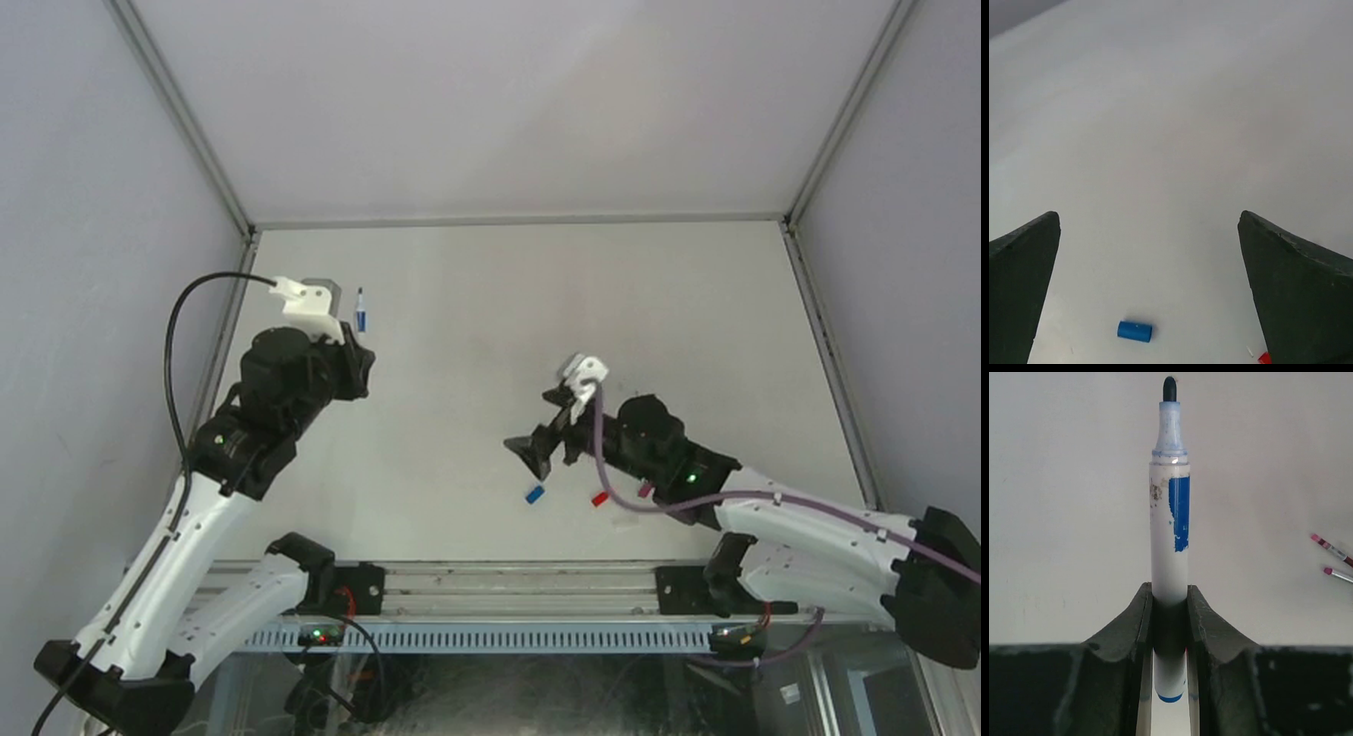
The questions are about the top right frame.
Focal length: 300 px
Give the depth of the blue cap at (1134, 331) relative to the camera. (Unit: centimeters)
27.7
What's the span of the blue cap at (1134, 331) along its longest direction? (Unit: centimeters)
3.3
